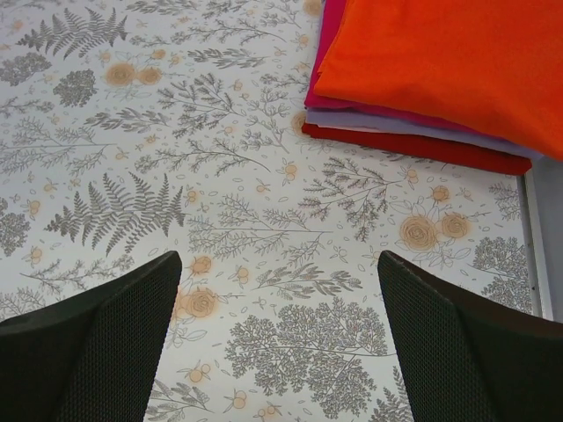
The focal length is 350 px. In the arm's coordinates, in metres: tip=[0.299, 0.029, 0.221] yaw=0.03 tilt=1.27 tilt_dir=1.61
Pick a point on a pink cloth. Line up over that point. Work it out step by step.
Pink cloth: pixel (332, 13)
Going straight down, the gripper lands at: (287, 316)
Error right in the image: about 0.054 m
Error up in the image: about 0.319 m
Image right, in the arm's axes = (cos(yaw), sin(yaw)) = (cos(0.03), sin(0.03)) = (1.000, 0.030)
Image up, in the arm's axes = (-sin(yaw), cos(yaw)) = (-0.030, 1.000)
Move = error right * image right + error up * image up = 0.054 * (1.000, 0.030) + 0.319 * (-0.030, 1.000) = (0.044, 0.321) m
Goal = tip + move = (0.299, 0.029) + (0.044, 0.321) = (0.343, 0.350) m
Length of the move = sqrt(0.044^2 + 0.321^2) = 0.324 m
Lined up to begin with (within 0.02 m)? 0.324 >= 0.02, so no
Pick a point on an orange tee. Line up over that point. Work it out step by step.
Orange tee: pixel (478, 65)
Going straight down, the gripper lands at: (287, 316)
Error right in the image: about 0.175 m
Error up in the image: about 0.205 m
Image right, in the arm's axes = (cos(yaw), sin(yaw)) = (cos(0.03), sin(0.03)) = (1.000, 0.030)
Image up, in the arm's axes = (-sin(yaw), cos(yaw)) = (-0.030, 1.000)
Move = error right * image right + error up * image up = 0.175 * (1.000, 0.030) + 0.205 * (-0.030, 1.000) = (0.169, 0.210) m
Goal = tip + move = (0.299, 0.029) + (0.169, 0.210) = (0.468, 0.239) m
Length of the move = sqrt(0.169^2 + 0.210^2) = 0.270 m
Lined up to begin with (within 0.02 m)? 0.270 >= 0.02, so no
